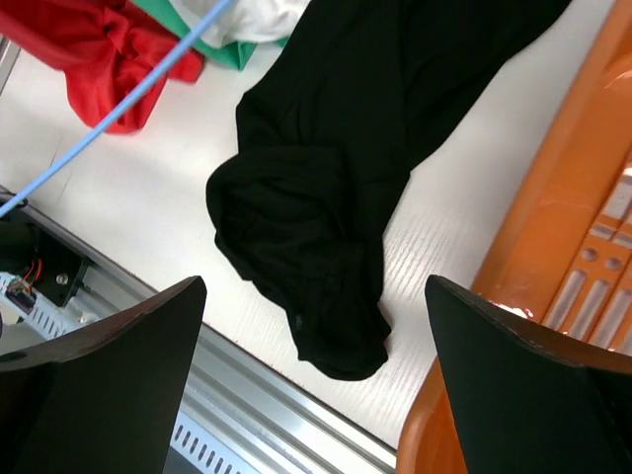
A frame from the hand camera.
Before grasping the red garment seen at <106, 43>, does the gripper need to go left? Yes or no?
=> Yes
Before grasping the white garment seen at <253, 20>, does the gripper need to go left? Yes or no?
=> Yes
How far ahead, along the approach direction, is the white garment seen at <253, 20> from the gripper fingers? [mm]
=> About 321 millimeters.
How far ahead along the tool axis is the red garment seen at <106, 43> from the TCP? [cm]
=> Approximately 35.9 centimeters.
